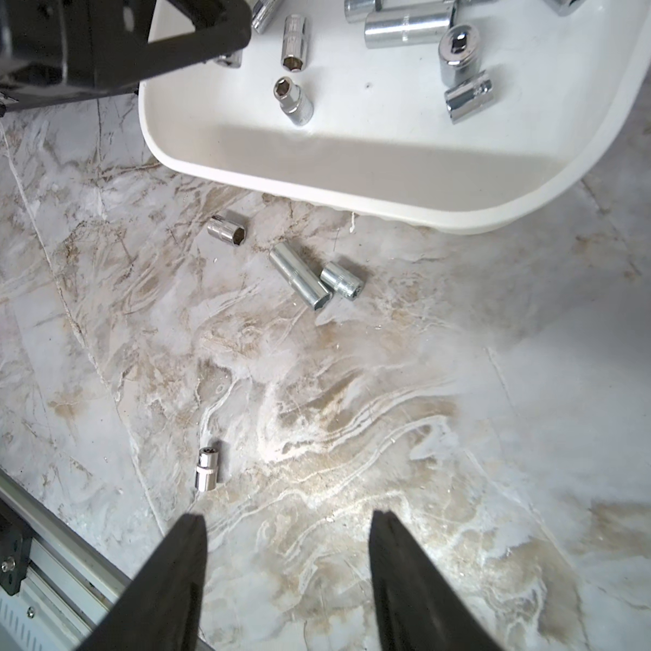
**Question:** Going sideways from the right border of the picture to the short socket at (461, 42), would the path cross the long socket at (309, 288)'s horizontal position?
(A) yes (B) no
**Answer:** (B)

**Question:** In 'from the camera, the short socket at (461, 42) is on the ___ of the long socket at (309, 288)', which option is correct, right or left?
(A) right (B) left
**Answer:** (A)

